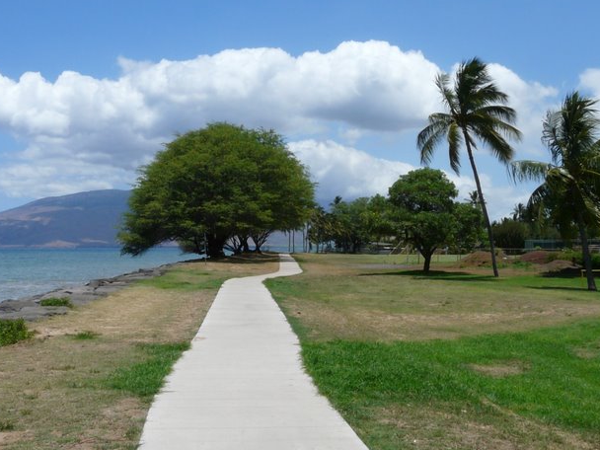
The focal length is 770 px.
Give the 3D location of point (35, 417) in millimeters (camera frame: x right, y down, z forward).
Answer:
(-2643, 1924, 7692)

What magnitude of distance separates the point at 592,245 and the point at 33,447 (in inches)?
2445

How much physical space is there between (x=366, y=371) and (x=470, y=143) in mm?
28125

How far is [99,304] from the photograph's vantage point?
67.4 feet

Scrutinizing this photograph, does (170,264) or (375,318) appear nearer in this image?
(375,318)

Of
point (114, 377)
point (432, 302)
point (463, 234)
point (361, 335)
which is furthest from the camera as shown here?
point (463, 234)

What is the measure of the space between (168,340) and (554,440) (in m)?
7.86

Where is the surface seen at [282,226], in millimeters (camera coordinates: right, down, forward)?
(-1294, 115, 57693)

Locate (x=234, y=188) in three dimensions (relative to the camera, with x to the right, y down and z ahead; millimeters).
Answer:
(-4341, -2378, 51030)

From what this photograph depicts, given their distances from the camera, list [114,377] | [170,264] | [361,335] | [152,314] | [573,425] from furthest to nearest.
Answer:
[170,264] > [152,314] > [361,335] > [114,377] > [573,425]

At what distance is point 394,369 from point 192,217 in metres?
42.6

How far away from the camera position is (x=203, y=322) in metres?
16.2

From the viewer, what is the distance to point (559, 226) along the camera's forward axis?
31257 millimetres

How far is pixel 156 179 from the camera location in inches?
2092

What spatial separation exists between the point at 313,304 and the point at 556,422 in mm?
13898

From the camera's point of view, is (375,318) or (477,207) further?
(477,207)

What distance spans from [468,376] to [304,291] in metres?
16.3

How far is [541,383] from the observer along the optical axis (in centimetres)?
1005

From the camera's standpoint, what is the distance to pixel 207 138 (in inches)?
2192

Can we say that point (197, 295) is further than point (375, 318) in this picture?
Yes

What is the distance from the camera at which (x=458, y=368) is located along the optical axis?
10965 millimetres

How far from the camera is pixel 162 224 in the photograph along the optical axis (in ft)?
171

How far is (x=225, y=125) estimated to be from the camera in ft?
194
